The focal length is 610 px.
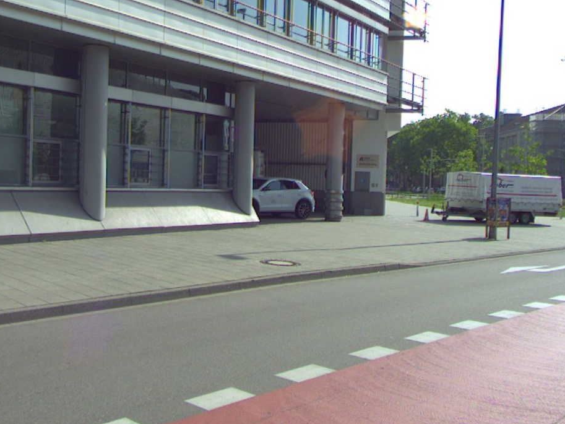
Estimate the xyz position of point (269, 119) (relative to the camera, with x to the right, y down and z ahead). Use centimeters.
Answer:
(-67, -431, 2996)

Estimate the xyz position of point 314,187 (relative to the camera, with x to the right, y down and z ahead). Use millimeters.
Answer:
(1437, -1122, 30076)

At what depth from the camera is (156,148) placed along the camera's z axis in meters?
16.3

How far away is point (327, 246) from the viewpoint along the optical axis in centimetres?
1446

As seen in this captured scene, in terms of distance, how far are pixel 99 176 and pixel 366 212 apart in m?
17.8

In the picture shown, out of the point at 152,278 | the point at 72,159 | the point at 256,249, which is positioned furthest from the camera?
the point at 72,159

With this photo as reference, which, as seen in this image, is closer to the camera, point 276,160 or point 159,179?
point 159,179

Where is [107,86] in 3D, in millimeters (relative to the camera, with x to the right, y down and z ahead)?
(-4008, -2779, 13677)

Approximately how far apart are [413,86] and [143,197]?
677 inches

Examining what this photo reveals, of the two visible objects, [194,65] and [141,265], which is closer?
[141,265]

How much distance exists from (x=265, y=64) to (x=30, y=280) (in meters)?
11.8

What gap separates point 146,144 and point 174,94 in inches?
70.5

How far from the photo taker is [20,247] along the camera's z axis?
10967 mm

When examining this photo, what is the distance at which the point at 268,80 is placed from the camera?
18.8 meters

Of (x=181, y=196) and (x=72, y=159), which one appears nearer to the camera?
(x=72, y=159)

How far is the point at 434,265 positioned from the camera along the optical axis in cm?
1298

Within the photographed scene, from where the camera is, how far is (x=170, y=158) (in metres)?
16.6

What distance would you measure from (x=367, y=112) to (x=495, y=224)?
30.8 ft

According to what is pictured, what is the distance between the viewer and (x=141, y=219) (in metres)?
14.7

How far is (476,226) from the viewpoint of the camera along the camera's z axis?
24076mm

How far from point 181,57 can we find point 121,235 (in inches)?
184

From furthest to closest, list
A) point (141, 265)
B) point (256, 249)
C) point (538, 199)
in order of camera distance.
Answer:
1. point (538, 199)
2. point (256, 249)
3. point (141, 265)

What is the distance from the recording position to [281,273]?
996cm
